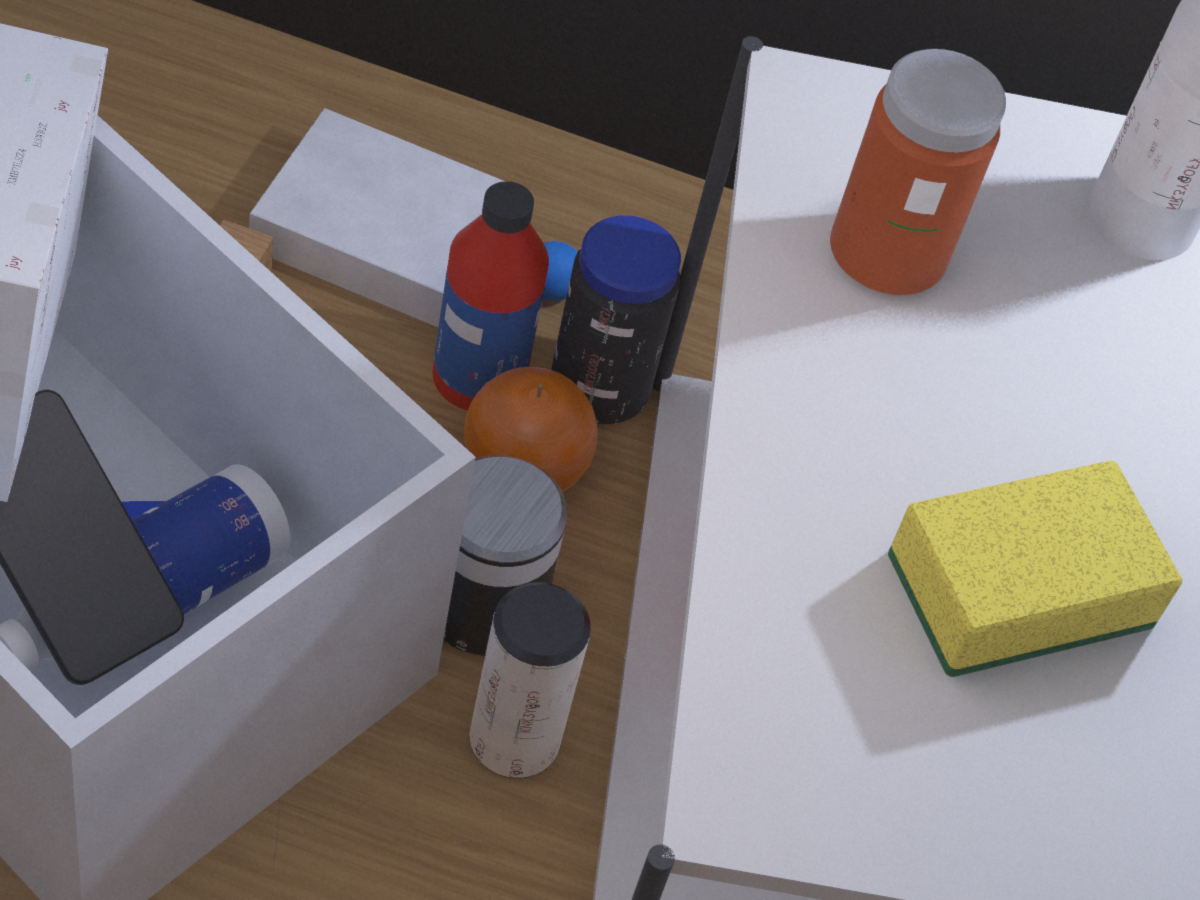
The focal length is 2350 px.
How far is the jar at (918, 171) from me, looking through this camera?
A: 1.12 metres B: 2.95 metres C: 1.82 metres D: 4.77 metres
A
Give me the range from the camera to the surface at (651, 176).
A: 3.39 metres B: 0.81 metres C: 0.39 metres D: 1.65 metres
D
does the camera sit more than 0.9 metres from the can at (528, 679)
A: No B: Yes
B
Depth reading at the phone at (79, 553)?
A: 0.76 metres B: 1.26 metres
B
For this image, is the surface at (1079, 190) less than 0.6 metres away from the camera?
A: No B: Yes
A
